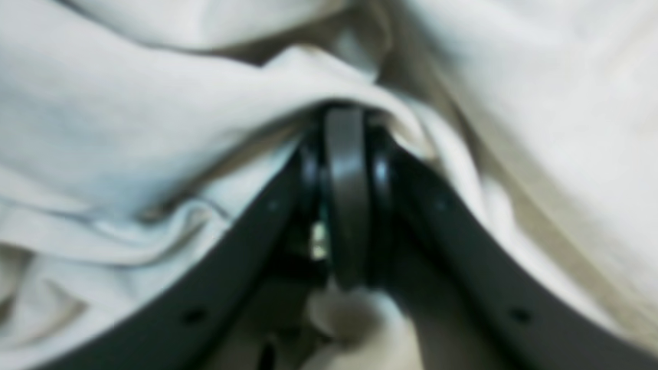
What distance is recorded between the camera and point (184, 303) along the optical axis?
0.206 feet

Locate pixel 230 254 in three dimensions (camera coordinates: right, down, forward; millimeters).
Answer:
(-16, 12, 73)

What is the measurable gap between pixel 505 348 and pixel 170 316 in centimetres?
4.5

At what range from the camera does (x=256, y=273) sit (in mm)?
69

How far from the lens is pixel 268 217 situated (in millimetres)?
82

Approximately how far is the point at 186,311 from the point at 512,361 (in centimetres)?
4.4

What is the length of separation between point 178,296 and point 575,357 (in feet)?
0.178

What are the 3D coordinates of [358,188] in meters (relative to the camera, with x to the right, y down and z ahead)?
(0.007, 0.001, 0.092)

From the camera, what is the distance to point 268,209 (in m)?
0.084

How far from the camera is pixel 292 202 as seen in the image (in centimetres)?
8.6

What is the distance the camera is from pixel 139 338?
56mm

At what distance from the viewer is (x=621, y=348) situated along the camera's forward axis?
5.1 centimetres

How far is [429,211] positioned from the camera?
0.081 metres

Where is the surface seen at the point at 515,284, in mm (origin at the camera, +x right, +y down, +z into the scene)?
(29, 15, 63)

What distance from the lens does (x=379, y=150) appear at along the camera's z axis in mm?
96
